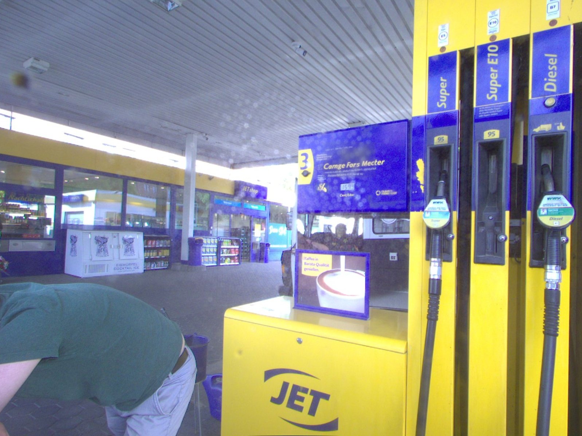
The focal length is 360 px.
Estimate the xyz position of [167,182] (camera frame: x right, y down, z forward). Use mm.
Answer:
(-4378, -1185, 12703)

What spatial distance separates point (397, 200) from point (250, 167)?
52.8 feet

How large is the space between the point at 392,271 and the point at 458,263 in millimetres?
934

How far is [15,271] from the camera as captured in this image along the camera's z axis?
8.90 metres

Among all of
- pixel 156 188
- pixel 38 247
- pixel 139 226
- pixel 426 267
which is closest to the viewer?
pixel 426 267

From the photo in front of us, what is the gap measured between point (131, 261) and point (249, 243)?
30.5 feet

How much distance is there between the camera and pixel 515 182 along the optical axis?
1216 mm

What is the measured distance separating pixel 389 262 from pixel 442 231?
4385mm

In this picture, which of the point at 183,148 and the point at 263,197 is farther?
the point at 263,197

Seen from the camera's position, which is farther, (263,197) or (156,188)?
(263,197)

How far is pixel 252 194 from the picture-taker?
16031 millimetres

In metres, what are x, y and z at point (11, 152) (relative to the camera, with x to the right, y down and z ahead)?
(-6.84, -1.54, 8.77)

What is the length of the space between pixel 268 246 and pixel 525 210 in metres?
16.2

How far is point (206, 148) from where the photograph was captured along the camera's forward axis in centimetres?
1456

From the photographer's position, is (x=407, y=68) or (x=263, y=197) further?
(x=263, y=197)

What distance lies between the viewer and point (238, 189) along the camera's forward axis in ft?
50.5

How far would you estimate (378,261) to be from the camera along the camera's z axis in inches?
215

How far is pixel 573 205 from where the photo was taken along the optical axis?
1.12 m

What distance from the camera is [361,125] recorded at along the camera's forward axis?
1.34m

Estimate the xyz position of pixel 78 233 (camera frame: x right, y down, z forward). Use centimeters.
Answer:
(-582, 41, 976)

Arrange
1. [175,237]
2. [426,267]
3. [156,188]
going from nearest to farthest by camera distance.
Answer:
[426,267]
[175,237]
[156,188]

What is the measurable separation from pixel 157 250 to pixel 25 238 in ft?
11.9

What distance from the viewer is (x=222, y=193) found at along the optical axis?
14979mm
